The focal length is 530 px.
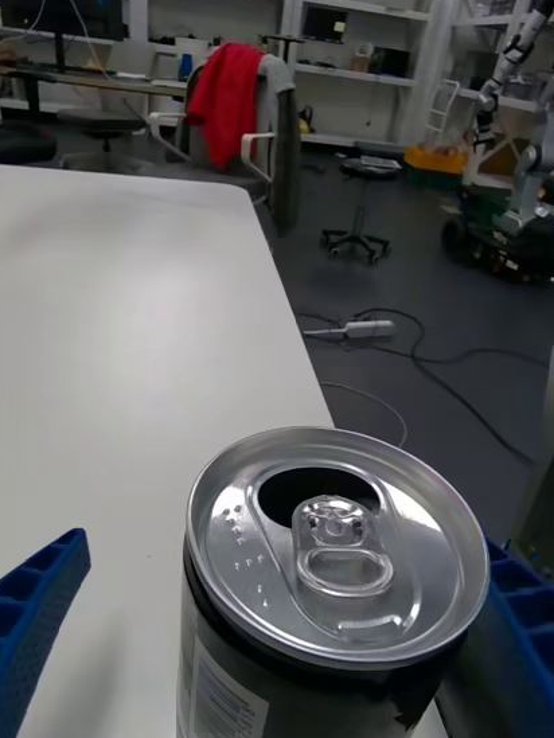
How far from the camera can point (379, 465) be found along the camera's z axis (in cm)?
10.8

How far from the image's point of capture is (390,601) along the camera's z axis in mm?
81

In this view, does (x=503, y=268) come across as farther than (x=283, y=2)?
No

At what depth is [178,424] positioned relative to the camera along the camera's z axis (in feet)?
0.914

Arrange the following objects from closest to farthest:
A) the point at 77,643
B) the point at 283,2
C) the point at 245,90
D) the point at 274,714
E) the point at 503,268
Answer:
the point at 274,714
the point at 77,643
the point at 245,90
the point at 503,268
the point at 283,2

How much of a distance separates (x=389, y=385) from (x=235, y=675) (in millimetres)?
1905

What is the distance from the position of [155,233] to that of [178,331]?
21.3 centimetres

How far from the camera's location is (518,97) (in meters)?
4.083

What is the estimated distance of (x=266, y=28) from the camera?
5.198m

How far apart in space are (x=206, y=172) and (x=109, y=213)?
2.102 m

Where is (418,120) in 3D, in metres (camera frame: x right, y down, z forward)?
(1.484, -2.602, 5.630)

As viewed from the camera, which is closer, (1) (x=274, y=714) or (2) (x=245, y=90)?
(1) (x=274, y=714)

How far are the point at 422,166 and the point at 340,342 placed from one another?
151.52 inches

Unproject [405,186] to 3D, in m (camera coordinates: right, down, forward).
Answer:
(1.212, -1.725, 5.065)

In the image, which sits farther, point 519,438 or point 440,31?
point 440,31

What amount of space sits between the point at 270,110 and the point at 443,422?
1.599 meters

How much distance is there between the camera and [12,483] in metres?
0.228

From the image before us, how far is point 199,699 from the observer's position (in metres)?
0.092

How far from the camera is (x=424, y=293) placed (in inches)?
107.89

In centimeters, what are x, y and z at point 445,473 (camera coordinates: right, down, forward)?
(49.8, 31.0, 154.9)

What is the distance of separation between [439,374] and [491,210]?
2.011 m

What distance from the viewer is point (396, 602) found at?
0.081 m

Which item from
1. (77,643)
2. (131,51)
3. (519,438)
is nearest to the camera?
(77,643)
